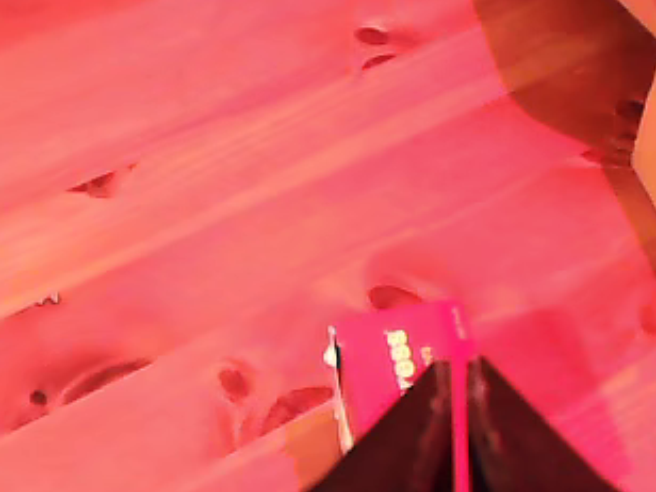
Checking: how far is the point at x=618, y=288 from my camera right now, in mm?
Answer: 379 mm
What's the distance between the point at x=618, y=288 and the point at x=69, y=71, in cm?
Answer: 26.7 cm
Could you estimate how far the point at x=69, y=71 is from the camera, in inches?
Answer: 17.9 in
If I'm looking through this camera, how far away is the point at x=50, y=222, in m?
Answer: 0.407 m
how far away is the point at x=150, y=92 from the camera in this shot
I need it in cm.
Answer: 44.7 cm
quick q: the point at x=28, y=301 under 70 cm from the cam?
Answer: yep
